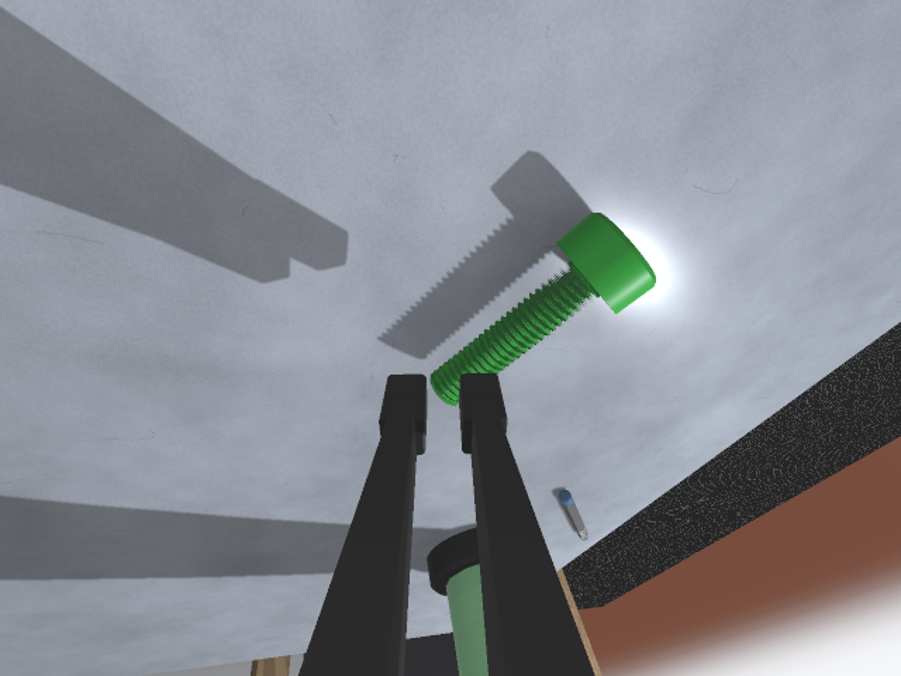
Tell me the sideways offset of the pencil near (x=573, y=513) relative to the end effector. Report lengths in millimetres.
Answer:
93 millimetres right
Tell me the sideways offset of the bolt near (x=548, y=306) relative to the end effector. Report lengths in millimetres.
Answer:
34 millimetres right
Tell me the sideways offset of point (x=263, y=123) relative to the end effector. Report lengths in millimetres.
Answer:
43 millimetres left
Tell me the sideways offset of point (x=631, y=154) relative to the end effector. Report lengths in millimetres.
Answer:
58 millimetres right
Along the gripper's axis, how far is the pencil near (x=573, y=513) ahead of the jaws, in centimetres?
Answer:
about 8.4 centimetres
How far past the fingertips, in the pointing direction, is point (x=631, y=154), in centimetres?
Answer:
about 3.9 centimetres
